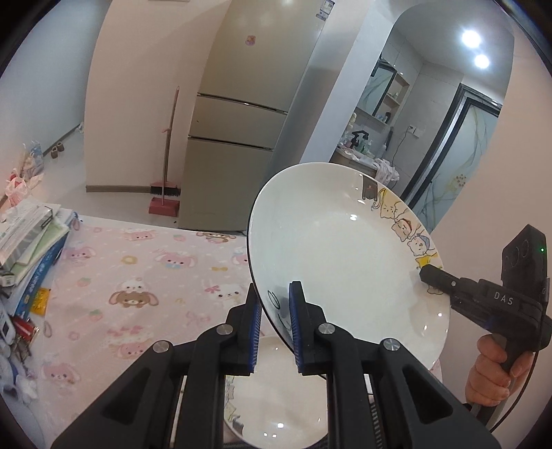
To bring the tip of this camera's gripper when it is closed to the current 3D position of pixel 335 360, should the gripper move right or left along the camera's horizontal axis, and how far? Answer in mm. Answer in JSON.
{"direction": "right", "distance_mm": 20}

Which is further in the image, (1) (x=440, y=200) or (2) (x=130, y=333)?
(1) (x=440, y=200)

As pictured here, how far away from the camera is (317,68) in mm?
1228

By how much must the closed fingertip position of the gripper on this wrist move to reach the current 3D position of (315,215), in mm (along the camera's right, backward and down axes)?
(36, -58, -51)

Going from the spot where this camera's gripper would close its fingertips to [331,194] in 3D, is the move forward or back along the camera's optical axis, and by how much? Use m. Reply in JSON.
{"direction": "forward", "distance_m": 0.070}

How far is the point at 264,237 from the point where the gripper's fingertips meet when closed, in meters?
0.033

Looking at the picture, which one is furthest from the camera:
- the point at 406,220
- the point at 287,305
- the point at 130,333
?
the point at 130,333

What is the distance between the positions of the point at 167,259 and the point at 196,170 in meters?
0.905

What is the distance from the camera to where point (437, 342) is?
4.94 inches

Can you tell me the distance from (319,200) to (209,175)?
1.163 meters

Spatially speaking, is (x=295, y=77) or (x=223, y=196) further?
(x=223, y=196)

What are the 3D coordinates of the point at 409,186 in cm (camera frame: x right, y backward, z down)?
(139.3, -185.3, -48.0)

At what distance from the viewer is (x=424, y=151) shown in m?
1.627

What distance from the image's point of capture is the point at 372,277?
0.183 m

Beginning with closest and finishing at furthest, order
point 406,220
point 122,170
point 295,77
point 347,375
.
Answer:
point 347,375 < point 406,220 < point 295,77 < point 122,170

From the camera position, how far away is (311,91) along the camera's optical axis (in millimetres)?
1311

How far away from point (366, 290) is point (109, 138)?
184.3 cm

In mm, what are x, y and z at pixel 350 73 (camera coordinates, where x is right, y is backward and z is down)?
(488, -1035, -1045)

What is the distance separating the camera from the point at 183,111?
124.1 centimetres

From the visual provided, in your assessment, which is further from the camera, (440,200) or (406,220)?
(440,200)

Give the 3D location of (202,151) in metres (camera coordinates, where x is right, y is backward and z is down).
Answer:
(-0.418, -1.098, -0.462)

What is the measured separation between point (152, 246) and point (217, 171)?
897 millimetres

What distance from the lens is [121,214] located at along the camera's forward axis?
1329mm

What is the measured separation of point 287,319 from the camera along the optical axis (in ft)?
0.362

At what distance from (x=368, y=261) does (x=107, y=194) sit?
6.590 ft

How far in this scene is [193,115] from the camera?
0.939 meters
